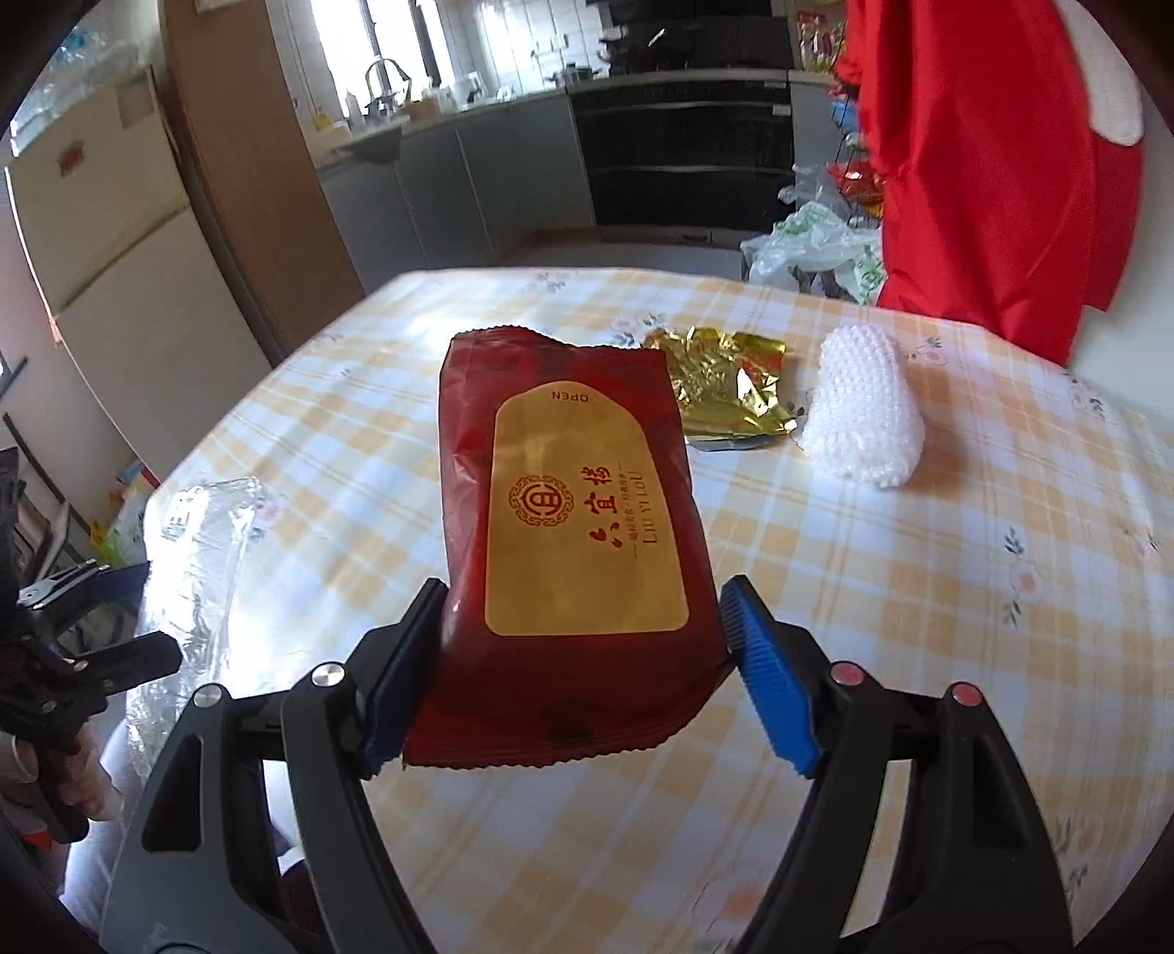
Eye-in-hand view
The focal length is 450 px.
To touch the crumpled gold foil wrapper located at x=726, y=382, would the camera have to travel farther than the red snack wrapper located at x=565, y=529 is from it?
=> yes
To get the crumpled gold foil wrapper located at x=726, y=382 sharp after focusing on the red snack wrapper located at x=565, y=529, would the focus have to move closer in?
=> no
